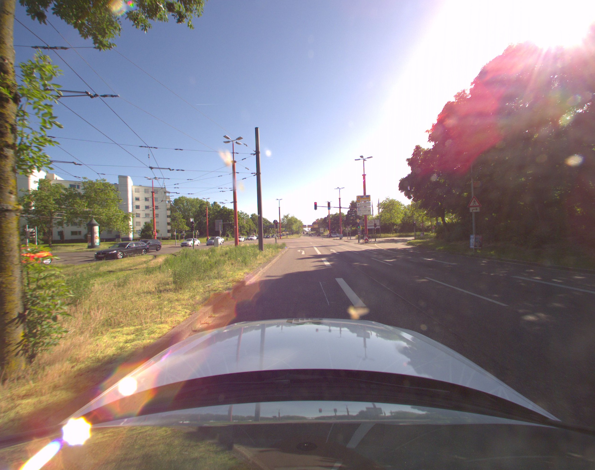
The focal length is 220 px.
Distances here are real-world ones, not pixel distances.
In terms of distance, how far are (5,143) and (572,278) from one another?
12626mm

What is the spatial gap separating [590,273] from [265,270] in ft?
39.0

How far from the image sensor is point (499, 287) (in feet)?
19.6

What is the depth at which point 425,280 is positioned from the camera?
6963 millimetres

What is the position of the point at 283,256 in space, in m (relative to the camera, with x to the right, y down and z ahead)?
(-1.22, 1.54, 15.21)

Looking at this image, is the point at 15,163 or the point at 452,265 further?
the point at 452,265

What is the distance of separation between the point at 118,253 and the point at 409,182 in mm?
28645

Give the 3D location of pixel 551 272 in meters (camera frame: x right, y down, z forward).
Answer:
(9.04, 1.40, 8.06)

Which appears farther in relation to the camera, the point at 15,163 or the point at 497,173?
the point at 497,173

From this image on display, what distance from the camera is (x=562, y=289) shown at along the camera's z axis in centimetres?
573

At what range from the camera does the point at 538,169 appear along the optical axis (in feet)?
37.5

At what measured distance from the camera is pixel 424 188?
71.4ft

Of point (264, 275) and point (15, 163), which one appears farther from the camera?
point (264, 275)

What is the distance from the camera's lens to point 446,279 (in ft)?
23.3

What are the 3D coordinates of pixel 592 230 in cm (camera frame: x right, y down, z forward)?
(1552, -14, 1187)

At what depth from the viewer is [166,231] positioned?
7882cm

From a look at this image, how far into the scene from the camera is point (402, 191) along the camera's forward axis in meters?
24.7

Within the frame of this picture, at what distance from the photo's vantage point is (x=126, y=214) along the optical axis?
57254 mm

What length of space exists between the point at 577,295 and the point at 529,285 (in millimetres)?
1010

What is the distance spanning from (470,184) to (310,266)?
1370 centimetres

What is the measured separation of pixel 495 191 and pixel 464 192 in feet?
6.37

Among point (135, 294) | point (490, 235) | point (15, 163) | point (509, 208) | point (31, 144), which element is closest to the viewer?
point (15, 163)

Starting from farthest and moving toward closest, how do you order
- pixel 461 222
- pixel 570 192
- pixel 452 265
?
pixel 461 222
pixel 570 192
pixel 452 265
